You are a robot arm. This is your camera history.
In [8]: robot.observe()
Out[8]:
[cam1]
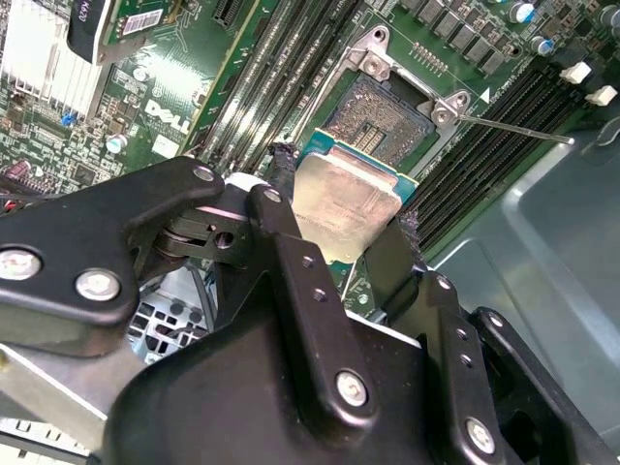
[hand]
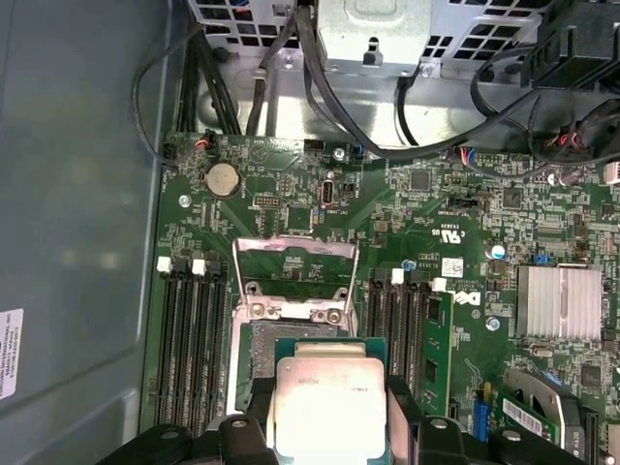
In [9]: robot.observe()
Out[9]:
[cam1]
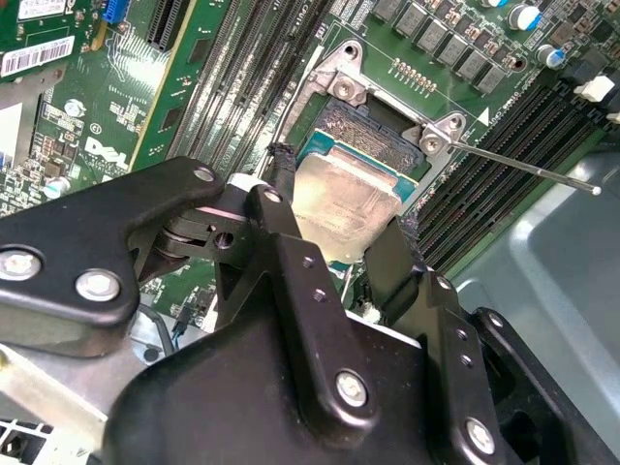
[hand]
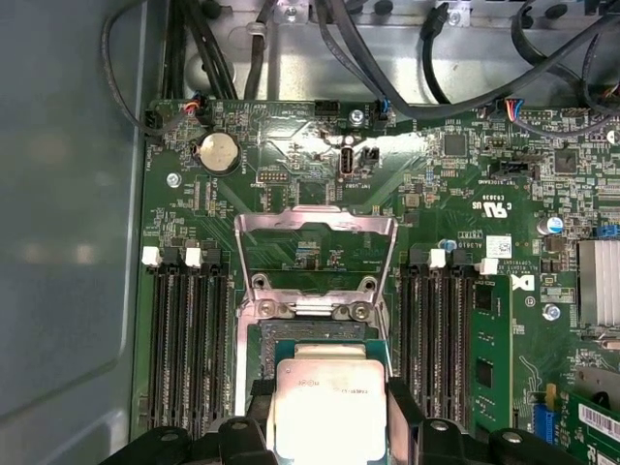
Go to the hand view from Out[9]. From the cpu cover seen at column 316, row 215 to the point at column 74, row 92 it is 103 mm.
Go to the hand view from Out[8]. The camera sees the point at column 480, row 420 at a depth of 222 mm.
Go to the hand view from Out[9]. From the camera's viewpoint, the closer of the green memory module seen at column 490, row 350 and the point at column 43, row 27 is the point at column 43, row 27.
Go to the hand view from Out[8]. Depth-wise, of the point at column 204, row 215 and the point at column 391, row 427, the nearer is the point at column 391, row 427.
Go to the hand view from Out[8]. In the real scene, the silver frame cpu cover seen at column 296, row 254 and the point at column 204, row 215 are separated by 62 mm, point to point.
